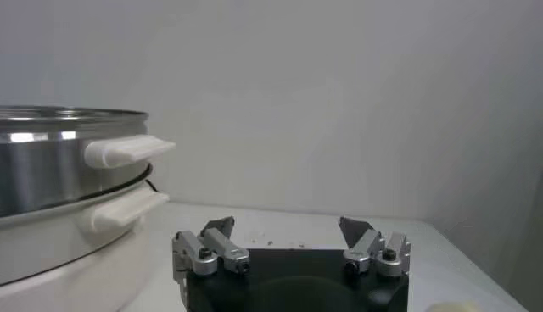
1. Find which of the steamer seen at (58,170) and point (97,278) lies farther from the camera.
Point (97,278).
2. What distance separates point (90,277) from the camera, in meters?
0.270 meters.
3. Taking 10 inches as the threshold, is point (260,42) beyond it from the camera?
Yes.
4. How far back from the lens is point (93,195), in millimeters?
252 millimeters.
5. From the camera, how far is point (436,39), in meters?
0.534 meters.
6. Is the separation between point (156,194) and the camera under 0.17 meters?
No.
